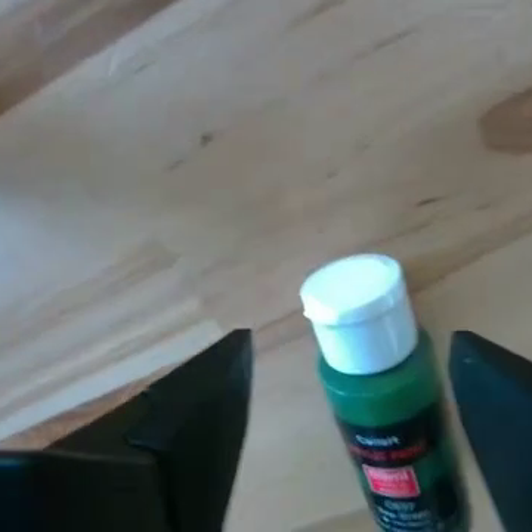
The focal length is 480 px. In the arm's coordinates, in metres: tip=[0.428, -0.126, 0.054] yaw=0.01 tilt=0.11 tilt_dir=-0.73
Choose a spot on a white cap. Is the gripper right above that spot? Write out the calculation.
White cap: at (356, 308)
Where the gripper would land: (342, 327)
Offset right in the image ≈ 0.003 m
Offset up in the image ≈ 0.005 m
Image right, in the arm's axes = (cos(yaw), sin(yaw)) = (cos(0.01), sin(0.01)) = (1.000, 0.010)
Image up, in the arm's axes = (-sin(yaw), cos(yaw)) = (-0.010, 1.000)
Move = offset right * image right + offset up * image up = 0.003 * (1.000, 0.010) + 0.005 * (-0.010, 1.000) = (0.003, 0.005) m
Goal = tip + move = (0.428, -0.126) + (0.003, 0.005) = (0.431, -0.121) m
Distance to move = sqrt(0.003^2 + 0.005^2) = 0.006 m
Lined up (within 0.02 m)? 0.006 < 0.02, so yes
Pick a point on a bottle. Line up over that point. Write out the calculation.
Bottle: at (384, 421)
Where the gripper would land: (342, 327)
Offset right in the image ≈ 0.011 m
Offset up in the image ≈ -0.027 m
Image right, in the arm's axes = (cos(yaw), sin(yaw)) = (cos(0.01), sin(0.01)) = (1.000, 0.010)
Image up, in the arm's axes = (-sin(yaw), cos(yaw)) = (-0.010, 1.000)
Move = offset right * image right + offset up * image up = 0.011 * (1.000, 0.010) + (-0.027) * (-0.010, 1.000) = (0.011, -0.027) m
Goal = tip + move = (0.428, -0.126) + (0.011, -0.027) = (0.439, -0.153) m
Distance to move = sqrt(0.011^2 + (-0.027)^2) = 0.029 m
Already lined up (within 0.02 m)? 0.029 >= 0.02, so no
